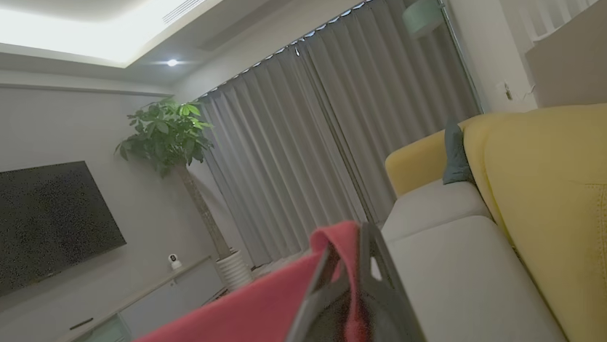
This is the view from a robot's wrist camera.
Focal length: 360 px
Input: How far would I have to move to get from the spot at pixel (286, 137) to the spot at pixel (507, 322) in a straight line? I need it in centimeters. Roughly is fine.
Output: roughly 354 cm
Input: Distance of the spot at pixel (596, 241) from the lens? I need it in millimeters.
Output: roughly 363 mm
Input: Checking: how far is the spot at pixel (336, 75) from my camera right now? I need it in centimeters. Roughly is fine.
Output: roughly 380 cm
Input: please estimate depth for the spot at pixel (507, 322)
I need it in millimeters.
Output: roughly 649 mm
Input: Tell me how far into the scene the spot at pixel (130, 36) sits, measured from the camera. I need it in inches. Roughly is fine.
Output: roughly 144 in
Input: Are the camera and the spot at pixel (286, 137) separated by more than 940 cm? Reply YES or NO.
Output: NO
